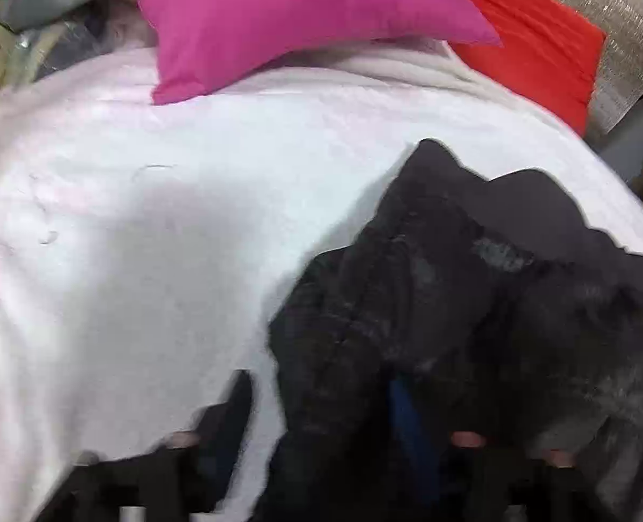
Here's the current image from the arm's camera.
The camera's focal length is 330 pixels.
What distance separates the white bed cover at (104, 274) from the camera, in m?
=> approximately 0.148 m
Guess how far point (420, 334) is from the lens. (Unit: m)
=> approximately 0.127 m
Determine whether the red pillow at (533, 49) is located at a distance greater than 0.9 m from the camera.
=> no
Depth check: which is nearer the camera, point (325, 388) or point (545, 261)?
=> point (325, 388)
By how much does the camera's distance to point (248, 362) exceed its distance to point (447, 447), in m?
=> approximately 0.075 m
Is point (226, 342) or point (185, 482) the nearer one?
=> point (185, 482)
